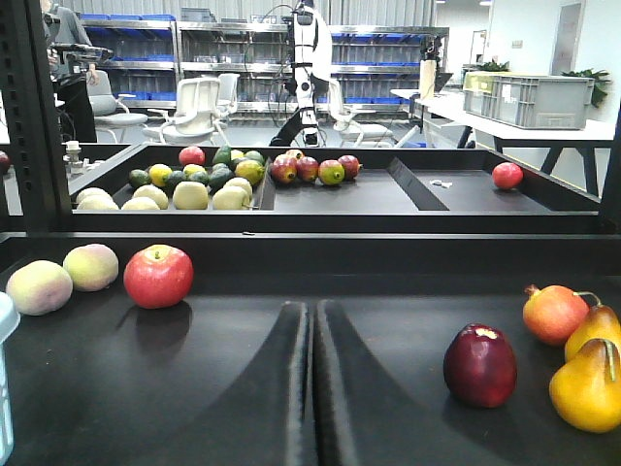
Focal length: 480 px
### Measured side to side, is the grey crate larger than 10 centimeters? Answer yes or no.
yes

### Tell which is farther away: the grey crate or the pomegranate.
The grey crate is deeper.

